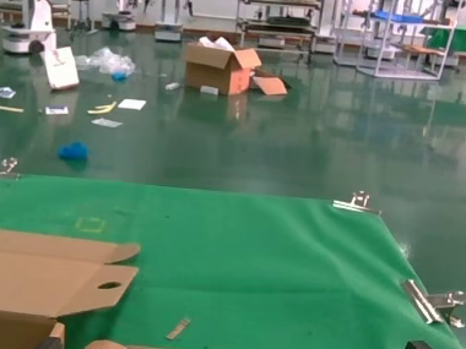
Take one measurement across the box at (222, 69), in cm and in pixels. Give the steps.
True span ≈ 58.6 cm
Endpoints: (187, 66), (250, 73)
Span in the image = √((250 - 187)² + (73 - 66)²) = 63 px
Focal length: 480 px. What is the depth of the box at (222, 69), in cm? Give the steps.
Depth = focal length · true span / span in the image = 480 · 58.6 / 63 = 446.5 cm
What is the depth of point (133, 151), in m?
2.93
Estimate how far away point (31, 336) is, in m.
0.42
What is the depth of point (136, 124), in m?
3.40
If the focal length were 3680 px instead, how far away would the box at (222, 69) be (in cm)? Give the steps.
Depth = focal length · true span / span in the image = 3680 · 58.6 / 63 = 3423.0 cm
